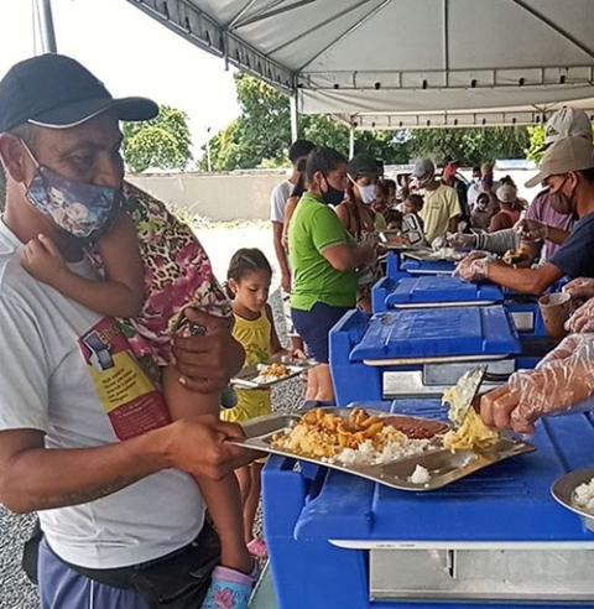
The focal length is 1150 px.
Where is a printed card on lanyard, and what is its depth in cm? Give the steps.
Position in the image: (121, 381)
Edges: (93, 327), (146, 431)
Apparent size = √((146 - 93)² + (431 - 327)²) = 117 px
Real size ≈ 15.8 cm
Distance from the camera = focal length × real size / apparent size = 1150 × 15.8 / 117 = 155.3 cm
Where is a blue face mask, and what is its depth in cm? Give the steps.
Position in the image: (72, 202)
Edges: (31, 182), (109, 219)
Apparent size = √((109 - 31)² + (219 - 182)²) = 86 px
Real size ≈ 11.7 cm
Distance from the camera = focal length × real size / apparent size = 1150 × 11.7 / 86 = 156.5 cm
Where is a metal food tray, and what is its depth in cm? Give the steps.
Position in the image: (391, 470)
Edges: (233, 441), (532, 451)
Apparent size = √((532 - 233)² + (451 - 441)²) = 299 px
Real size ≈ 39.5 cm
Distance from the camera = focal length × real size / apparent size = 1150 × 39.5 / 299 = 151.9 cm
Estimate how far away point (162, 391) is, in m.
1.654
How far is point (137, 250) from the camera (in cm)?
179.7
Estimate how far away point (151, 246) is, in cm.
183.8
